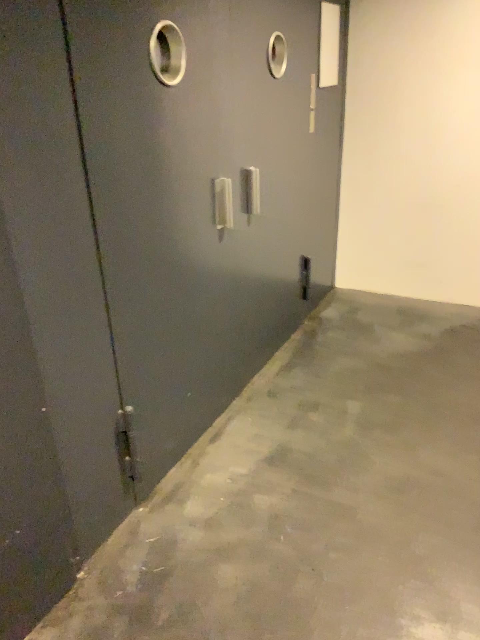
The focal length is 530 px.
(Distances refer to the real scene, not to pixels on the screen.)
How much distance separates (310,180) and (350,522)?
2041 millimetres

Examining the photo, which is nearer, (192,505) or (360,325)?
(192,505)

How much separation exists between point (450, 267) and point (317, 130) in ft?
4.13

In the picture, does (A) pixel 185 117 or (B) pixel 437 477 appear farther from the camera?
(B) pixel 437 477

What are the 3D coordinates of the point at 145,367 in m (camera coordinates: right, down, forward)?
(-0.35, 0.20, 1.97)

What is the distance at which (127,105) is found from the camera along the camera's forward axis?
5.32 feet

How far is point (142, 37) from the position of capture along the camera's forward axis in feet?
5.36

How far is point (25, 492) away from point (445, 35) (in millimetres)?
3162

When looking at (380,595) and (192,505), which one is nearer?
(380,595)

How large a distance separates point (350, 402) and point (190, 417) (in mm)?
803

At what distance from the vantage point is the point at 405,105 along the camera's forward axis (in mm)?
3293

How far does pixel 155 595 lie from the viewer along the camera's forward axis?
168cm

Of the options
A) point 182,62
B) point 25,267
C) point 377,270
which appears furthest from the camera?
point 377,270

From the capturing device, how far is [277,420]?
8.21ft

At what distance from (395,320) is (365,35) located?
176 centimetres

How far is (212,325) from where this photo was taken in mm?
2402

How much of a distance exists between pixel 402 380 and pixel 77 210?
75.5 inches

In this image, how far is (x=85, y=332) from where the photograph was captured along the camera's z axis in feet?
5.40

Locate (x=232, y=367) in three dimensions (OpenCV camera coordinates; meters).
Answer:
(-0.03, 0.27, 2.67)

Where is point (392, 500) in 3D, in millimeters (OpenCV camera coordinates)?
(579, 705, 2012)

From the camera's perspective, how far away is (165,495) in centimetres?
207

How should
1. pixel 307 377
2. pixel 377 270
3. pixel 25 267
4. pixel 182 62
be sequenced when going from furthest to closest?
pixel 377 270 > pixel 307 377 > pixel 182 62 > pixel 25 267

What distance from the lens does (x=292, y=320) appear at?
3.36m
